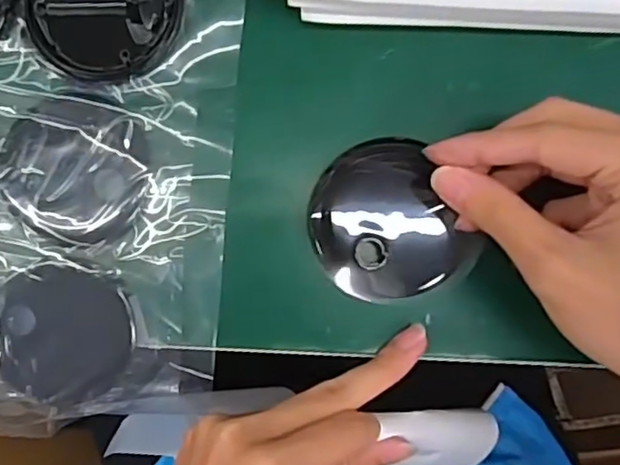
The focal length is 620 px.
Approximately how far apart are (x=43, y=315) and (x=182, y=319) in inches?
2.80

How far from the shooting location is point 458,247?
0.335 m

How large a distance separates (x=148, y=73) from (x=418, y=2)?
0.442ft

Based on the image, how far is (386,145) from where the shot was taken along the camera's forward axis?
1.097 feet

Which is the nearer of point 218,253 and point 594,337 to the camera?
point 594,337

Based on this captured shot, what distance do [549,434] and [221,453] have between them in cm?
29.7

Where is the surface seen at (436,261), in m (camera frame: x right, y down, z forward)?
(0.061, 0.015, 0.336)

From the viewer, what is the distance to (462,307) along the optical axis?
33.6 centimetres

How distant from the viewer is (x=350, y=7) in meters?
0.311

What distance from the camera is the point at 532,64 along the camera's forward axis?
0.341 metres

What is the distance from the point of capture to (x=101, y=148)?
0.981 feet

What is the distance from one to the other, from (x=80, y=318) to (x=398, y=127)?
18.9 centimetres

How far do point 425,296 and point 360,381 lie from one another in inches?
2.31

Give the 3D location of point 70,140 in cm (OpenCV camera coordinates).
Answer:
(-12.2, -4.7, 29.9)

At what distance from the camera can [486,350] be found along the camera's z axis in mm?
334

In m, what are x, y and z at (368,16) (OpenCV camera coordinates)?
(0.025, -0.105, 0.315)

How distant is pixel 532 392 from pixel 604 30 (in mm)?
266

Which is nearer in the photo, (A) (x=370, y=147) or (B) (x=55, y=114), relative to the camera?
(B) (x=55, y=114)

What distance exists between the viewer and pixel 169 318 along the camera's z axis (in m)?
0.308

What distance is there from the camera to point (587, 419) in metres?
0.519
